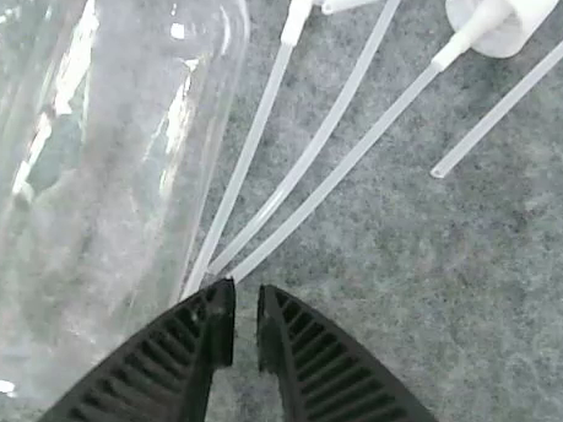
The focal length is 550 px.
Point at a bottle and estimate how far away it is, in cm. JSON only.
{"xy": [112, 141], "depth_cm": 13.8}
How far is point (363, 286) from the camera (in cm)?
14.0
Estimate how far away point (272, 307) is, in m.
0.12
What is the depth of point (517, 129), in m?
0.15
